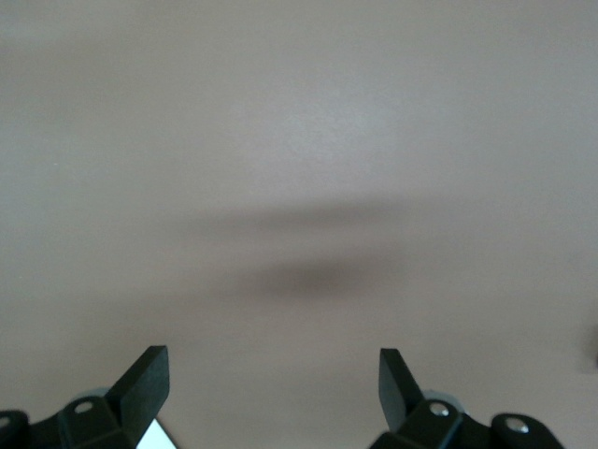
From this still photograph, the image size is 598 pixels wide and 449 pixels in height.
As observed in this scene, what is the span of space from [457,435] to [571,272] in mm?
447

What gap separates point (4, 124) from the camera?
456 mm

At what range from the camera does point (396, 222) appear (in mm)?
443

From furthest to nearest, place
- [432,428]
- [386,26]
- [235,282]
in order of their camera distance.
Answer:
[235,282], [386,26], [432,428]

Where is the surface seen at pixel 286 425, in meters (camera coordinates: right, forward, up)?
(-0.021, 0.499, -0.277)

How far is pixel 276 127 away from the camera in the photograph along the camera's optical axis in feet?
1.43

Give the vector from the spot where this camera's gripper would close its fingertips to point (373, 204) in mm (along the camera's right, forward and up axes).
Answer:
(99, 278, 86)

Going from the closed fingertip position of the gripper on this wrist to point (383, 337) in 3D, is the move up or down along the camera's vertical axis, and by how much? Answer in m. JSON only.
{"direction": "down", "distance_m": 0.085}

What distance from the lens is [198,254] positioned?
467 mm

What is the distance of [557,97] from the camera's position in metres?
0.41

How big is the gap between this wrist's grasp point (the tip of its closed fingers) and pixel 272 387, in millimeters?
366

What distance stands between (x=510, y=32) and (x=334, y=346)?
0.43 meters

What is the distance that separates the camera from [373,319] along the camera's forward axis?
0.47 metres

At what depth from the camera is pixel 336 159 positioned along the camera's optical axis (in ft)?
1.43

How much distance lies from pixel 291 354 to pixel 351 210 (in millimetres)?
207

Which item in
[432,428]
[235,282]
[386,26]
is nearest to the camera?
[432,428]

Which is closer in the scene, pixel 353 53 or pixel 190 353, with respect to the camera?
pixel 353 53

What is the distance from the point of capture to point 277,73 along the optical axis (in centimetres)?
42.4

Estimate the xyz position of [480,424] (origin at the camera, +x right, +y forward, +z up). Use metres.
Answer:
(0.053, 0.106, -0.059)

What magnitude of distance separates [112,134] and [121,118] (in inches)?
0.90

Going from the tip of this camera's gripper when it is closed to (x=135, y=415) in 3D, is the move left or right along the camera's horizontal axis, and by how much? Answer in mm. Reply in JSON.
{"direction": "left", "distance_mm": 45}

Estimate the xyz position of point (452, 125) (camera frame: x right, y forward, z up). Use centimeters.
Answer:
(17.7, 42.1, 11.7)

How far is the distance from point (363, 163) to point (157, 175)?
0.26 metres

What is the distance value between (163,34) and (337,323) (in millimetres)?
414

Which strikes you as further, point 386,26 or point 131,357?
point 131,357

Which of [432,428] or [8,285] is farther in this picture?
[8,285]

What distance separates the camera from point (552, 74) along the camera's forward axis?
15.92 inches
